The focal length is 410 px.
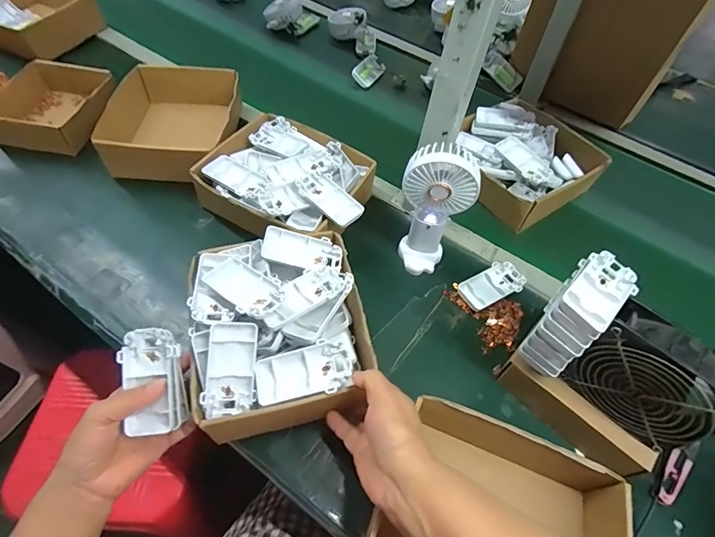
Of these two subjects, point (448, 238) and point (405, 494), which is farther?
point (448, 238)

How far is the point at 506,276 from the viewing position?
0.587 m

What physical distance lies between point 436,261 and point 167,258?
37.8 centimetres

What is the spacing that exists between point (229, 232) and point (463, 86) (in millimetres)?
374

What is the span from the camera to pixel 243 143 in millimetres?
628

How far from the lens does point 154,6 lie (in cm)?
110.1

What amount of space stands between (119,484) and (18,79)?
0.694 m

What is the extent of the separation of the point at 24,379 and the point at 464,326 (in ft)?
3.567

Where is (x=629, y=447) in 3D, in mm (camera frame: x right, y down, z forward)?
(282, 185, 424)

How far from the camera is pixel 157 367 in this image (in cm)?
38.8

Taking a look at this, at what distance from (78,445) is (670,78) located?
54.56 inches

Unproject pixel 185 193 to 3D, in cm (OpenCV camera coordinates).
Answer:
(-26.2, -11.4, 62.4)

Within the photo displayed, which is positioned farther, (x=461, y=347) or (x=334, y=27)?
(x=334, y=27)

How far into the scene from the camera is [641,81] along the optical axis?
0.761 m

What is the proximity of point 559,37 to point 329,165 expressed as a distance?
534mm

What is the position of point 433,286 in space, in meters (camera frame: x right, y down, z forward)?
(0.106, 0.026, 0.575)

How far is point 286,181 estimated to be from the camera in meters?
0.557

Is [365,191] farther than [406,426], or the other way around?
[365,191]

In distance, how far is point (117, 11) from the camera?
3.548 ft

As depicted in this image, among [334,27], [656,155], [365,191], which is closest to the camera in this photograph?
[365,191]

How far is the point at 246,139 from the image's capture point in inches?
24.81

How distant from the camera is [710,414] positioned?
34.8 centimetres

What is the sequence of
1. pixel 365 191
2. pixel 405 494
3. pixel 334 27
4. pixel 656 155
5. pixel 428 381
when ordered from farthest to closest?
pixel 334 27 > pixel 656 155 > pixel 365 191 > pixel 428 381 > pixel 405 494
